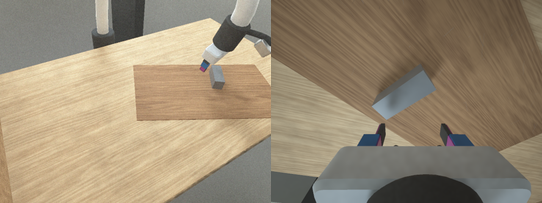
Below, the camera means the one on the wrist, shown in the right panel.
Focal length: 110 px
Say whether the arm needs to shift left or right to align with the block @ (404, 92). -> Left.
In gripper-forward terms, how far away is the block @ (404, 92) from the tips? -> About 0.4 inches.
